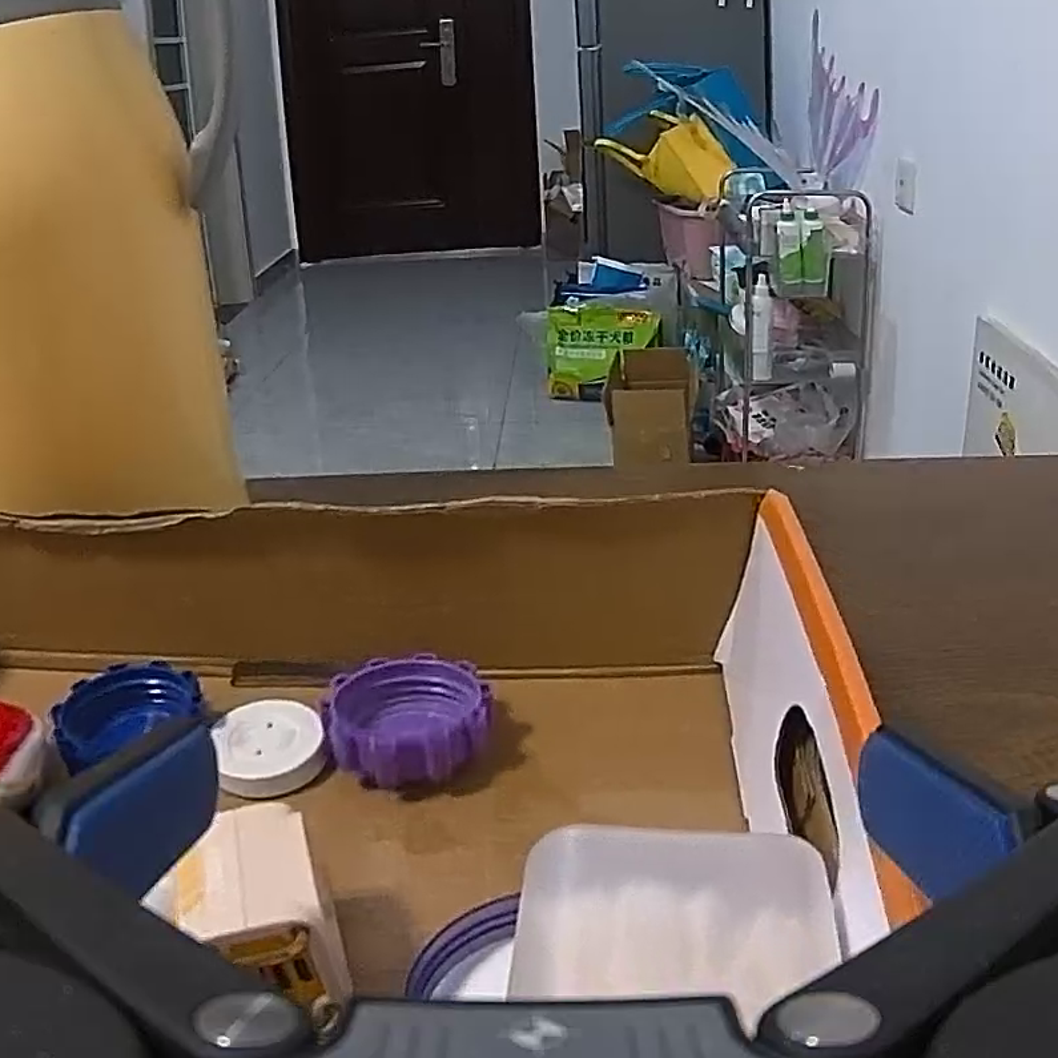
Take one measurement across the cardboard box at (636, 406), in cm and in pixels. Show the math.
Real span ≈ 18.0 cm
Edge pixels: (606, 408), (692, 405)
Span in the image = √((692 − 606)² + (408 − 405)²) = 86 px
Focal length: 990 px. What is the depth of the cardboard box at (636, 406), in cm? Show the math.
Distance = focal length × real span / span in the image = 990 × 18.0 / 86 = 207.2 cm
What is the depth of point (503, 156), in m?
4.287
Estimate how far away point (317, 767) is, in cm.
29.7
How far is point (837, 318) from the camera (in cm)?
186.3
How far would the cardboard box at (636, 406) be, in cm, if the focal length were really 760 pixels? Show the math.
Distance = focal length × real span / span in the image = 760 × 18.0 / 86 = 159.1 cm
